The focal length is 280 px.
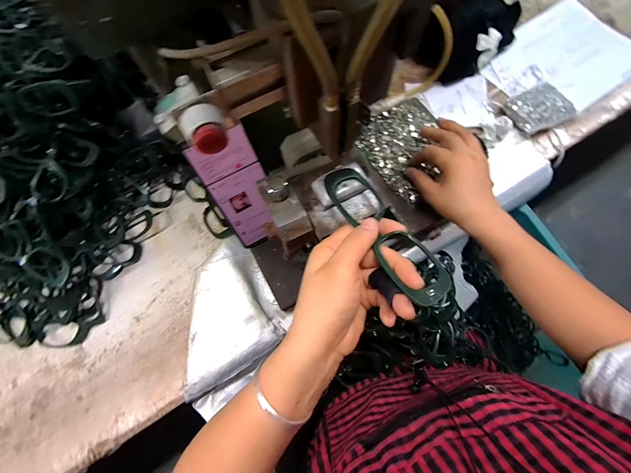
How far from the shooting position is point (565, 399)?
0.826ft

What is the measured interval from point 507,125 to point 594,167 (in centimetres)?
34.6

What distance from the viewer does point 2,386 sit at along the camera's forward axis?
0.427 metres

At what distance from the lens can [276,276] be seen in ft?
1.362

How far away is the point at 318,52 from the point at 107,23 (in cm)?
12.0

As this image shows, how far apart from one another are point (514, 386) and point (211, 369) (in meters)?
0.381

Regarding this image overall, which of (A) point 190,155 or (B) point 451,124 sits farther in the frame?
(B) point 451,124

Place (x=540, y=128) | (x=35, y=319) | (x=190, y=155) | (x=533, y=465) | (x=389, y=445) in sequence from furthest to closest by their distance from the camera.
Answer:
(x=540, y=128), (x=35, y=319), (x=190, y=155), (x=389, y=445), (x=533, y=465)

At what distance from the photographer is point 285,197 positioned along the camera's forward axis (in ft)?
0.879

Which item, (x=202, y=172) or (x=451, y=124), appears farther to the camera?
(x=451, y=124)

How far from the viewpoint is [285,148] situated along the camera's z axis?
318 millimetres

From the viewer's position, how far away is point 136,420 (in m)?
0.402

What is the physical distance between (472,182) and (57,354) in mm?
657

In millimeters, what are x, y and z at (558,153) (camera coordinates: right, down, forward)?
(516, -177, 591)

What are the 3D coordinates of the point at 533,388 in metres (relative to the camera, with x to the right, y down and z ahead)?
(0.220, 0.153, 0.279)

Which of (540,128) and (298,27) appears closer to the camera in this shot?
(298,27)

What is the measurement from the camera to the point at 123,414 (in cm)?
40.9

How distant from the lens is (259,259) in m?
0.421

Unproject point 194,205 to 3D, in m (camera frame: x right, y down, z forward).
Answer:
(-0.220, -0.056, 0.505)

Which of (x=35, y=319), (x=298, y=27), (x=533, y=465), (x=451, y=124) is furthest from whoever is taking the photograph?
(x=35, y=319)

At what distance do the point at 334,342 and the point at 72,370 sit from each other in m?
0.468

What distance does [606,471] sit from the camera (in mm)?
180

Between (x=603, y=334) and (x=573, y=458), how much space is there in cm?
19.3
